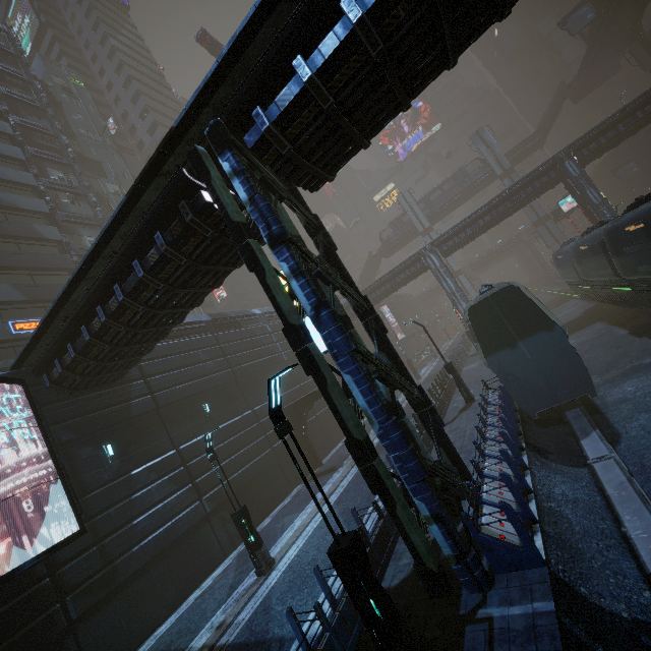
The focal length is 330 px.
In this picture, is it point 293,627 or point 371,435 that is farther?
point 371,435

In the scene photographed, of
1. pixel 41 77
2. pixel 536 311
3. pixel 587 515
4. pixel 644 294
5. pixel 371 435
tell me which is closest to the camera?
pixel 587 515

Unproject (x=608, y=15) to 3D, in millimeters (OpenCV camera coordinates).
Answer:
(30407, -33245, 34938)

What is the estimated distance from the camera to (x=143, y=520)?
14.2 m

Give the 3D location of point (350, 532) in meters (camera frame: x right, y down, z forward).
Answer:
(0.46, 3.79, 5.96)

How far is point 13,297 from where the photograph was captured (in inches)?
926

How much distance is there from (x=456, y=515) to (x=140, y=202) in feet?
41.1

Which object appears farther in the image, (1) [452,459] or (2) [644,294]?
(2) [644,294]

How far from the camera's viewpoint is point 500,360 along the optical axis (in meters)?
12.6

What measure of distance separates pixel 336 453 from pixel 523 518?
18.7m

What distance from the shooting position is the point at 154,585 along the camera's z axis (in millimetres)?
13531

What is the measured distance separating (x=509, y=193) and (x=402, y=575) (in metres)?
32.8

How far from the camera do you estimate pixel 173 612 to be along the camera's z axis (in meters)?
13.5

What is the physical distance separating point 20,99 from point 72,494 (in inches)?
1715

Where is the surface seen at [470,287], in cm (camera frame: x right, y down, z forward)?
(2419, -636, 5431)

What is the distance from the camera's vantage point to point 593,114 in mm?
76812

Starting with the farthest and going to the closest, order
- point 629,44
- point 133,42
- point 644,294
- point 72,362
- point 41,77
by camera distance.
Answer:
1. point 133,42
2. point 41,77
3. point 629,44
4. point 644,294
5. point 72,362

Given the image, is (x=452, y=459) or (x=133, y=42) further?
(x=133, y=42)

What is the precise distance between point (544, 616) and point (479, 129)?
6151cm

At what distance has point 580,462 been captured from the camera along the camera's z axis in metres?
10.2

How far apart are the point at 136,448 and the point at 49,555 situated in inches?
211

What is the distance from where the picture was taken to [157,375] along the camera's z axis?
18453 millimetres

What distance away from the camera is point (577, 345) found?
21.5 metres
